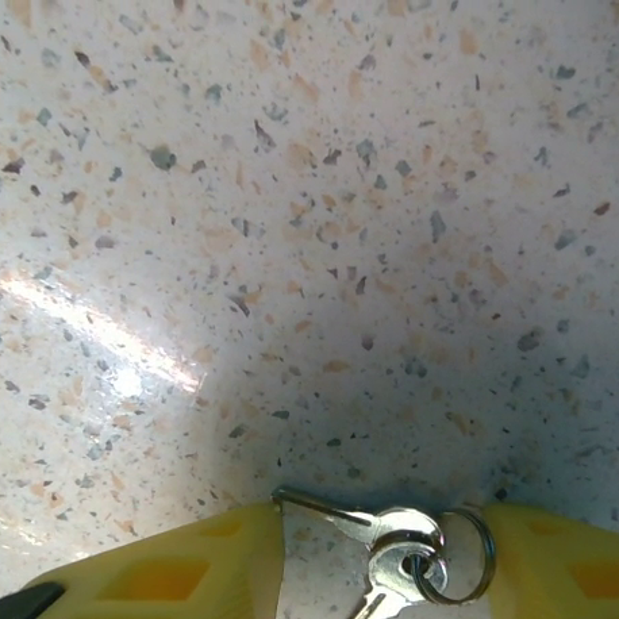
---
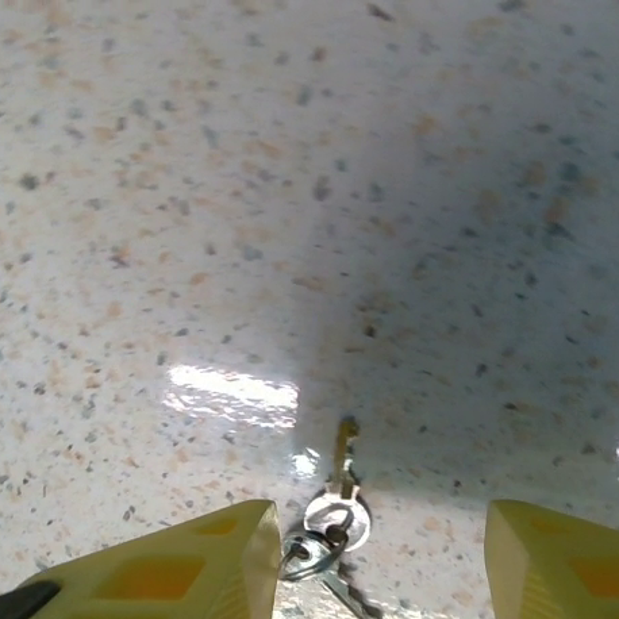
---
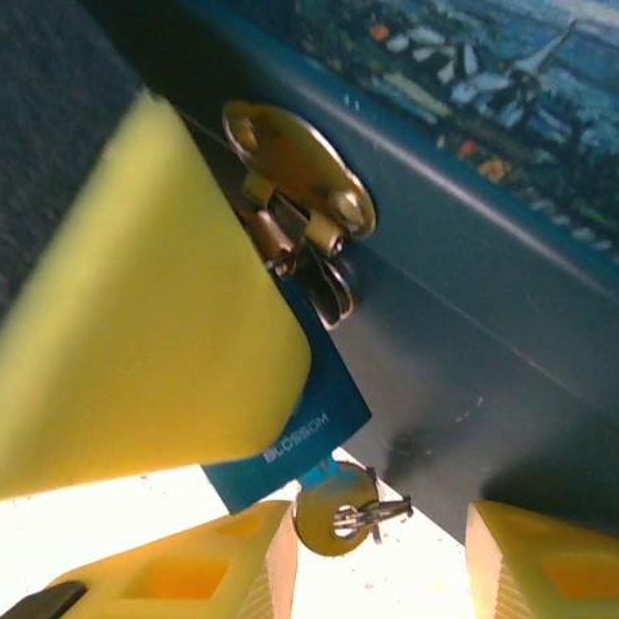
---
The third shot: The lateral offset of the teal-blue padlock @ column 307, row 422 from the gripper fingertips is 1 centimetre left.
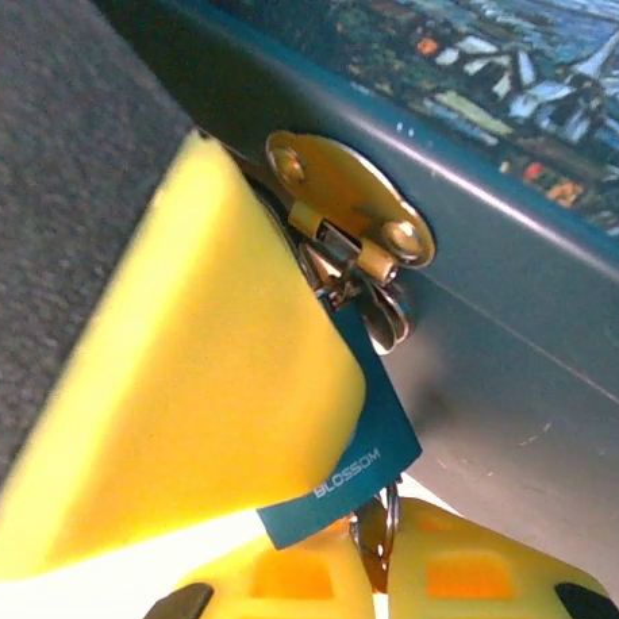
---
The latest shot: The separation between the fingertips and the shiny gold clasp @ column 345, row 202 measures 6 centimetres.
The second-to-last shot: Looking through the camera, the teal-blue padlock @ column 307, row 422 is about 7 centimetres away.
